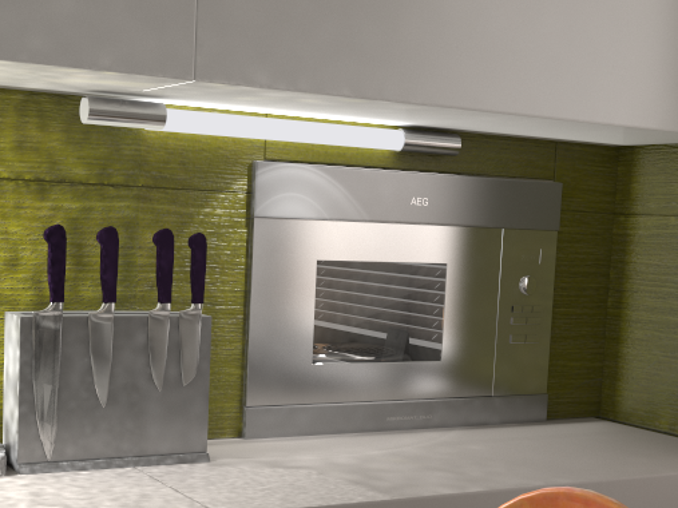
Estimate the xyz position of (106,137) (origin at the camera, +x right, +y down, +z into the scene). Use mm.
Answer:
(-361, -180, 1849)

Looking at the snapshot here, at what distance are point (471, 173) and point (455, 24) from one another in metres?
0.49

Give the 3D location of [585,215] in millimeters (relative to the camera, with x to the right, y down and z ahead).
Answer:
(485, -74, 2368)

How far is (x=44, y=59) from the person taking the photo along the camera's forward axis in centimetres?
146

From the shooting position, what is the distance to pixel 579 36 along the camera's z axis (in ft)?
6.22

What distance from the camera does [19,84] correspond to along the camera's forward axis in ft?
5.59

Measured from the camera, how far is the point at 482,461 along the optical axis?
189cm

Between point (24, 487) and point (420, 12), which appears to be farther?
point (420, 12)

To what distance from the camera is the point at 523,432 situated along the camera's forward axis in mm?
2187

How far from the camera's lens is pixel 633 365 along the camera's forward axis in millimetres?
2343

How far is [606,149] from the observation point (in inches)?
94.0

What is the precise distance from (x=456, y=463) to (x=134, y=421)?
52 centimetres

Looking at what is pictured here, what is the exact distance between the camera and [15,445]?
1652mm

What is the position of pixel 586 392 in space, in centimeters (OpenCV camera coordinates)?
(50, 28, 240)

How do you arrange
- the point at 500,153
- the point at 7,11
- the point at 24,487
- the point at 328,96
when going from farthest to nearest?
1. the point at 500,153
2. the point at 328,96
3. the point at 24,487
4. the point at 7,11

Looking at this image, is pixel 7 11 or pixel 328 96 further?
pixel 328 96

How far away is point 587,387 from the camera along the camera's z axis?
7.86ft

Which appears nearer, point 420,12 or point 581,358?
point 420,12

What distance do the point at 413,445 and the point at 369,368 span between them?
0.18 meters

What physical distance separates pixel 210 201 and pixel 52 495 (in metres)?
0.60

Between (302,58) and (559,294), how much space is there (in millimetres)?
921

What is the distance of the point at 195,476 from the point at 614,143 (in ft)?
3.66

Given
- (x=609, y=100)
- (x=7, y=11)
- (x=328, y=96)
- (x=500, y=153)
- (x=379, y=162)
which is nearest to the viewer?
(x=7, y=11)
